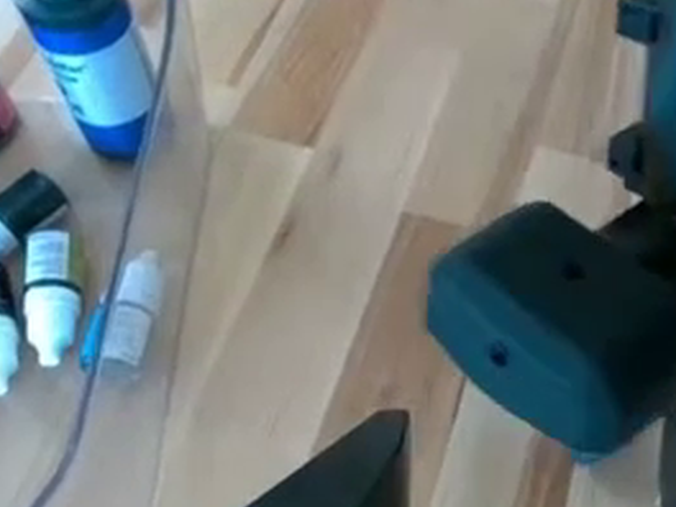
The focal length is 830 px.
Q: Between the spot at x=441, y=19 and the spot at x=661, y=331, how far is it?
(A) 31.1 inches
(B) 14.0 inches
(C) 9.4 inches
(D) 20.9 inches
A: C
Q: What depth does the camera see the spot at x=441, y=19 at?
(A) 15.6 inches
(B) 9.4 inches
A: A
Q: Is the spot at x=485, y=326 at less than 3 inches from the camera?
(A) Yes
(B) No
A: B
Q: is the spot at x=400, y=362 behind the spot at x=661, y=331 depth-wise
(A) Yes
(B) No
A: A
Q: Is it more than 20 inches from the camera to the spot at x=459, y=124?
(A) Yes
(B) No
A: B
